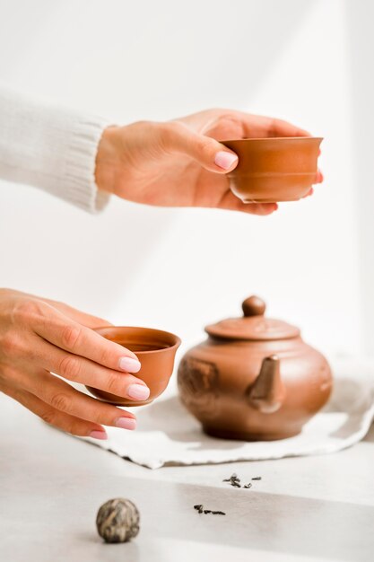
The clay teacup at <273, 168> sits 77.6 centimeters from the camera.
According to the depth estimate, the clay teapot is 88.0 centimeters from the camera.
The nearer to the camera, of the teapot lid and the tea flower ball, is the tea flower ball.
